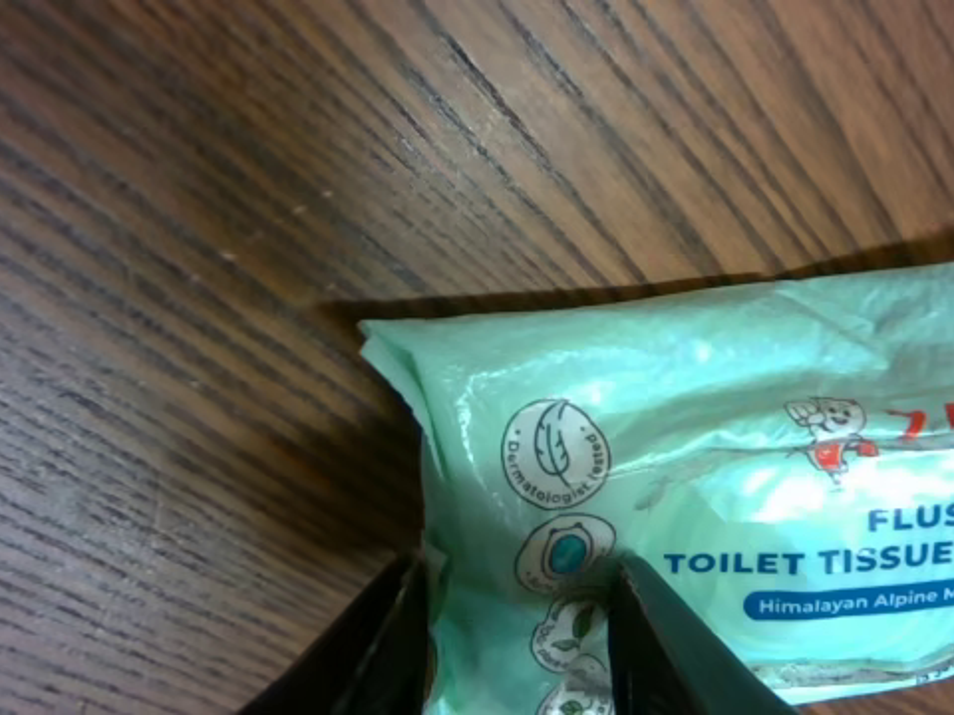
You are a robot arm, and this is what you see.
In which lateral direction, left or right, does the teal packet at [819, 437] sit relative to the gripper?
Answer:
Right.
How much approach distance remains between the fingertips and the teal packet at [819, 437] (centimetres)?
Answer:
1.1 centimetres.
